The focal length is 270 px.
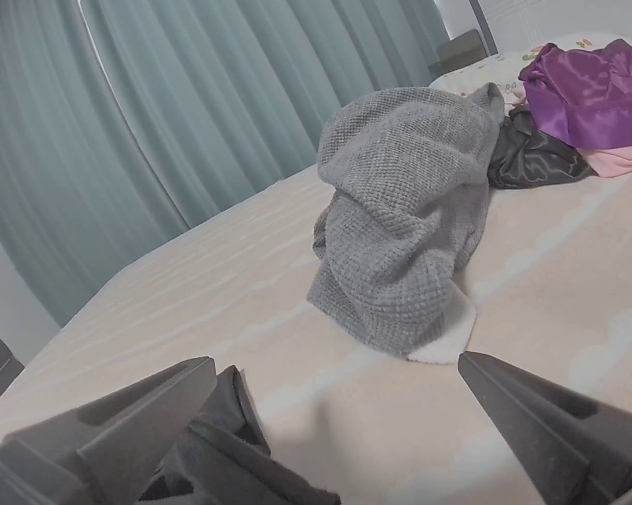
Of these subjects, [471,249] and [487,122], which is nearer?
[471,249]

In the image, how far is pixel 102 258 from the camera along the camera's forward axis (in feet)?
4.67

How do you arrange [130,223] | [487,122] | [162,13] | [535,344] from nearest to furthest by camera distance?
[535,344] → [487,122] → [162,13] → [130,223]

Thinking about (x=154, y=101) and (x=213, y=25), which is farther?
(x=154, y=101)

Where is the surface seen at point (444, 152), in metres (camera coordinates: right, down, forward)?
(0.089, -0.068, 0.165)

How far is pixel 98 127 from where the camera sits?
3.613 feet

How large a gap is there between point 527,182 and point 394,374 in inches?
7.92

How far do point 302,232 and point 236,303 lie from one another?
0.450 feet

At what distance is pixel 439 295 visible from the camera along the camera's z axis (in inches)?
4.21

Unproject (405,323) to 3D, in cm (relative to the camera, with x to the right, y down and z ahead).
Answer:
(3.9, 3.2, 11.3)

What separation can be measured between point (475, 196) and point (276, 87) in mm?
1203

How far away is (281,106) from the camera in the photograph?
3.743 feet

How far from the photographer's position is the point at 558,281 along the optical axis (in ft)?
0.37

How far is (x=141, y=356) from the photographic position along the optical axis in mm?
271

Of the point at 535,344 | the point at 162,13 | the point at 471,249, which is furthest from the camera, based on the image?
the point at 162,13

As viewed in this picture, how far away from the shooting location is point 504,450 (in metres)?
0.07

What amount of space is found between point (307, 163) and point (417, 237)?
1.22 m

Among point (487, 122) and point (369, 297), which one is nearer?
point (369, 297)

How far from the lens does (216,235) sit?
66.0cm

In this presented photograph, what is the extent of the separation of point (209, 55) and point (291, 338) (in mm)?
1369

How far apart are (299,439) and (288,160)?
1.26 metres

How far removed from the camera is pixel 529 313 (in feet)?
0.36

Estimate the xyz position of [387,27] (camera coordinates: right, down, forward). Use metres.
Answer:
(0.348, -1.116, 1.033)
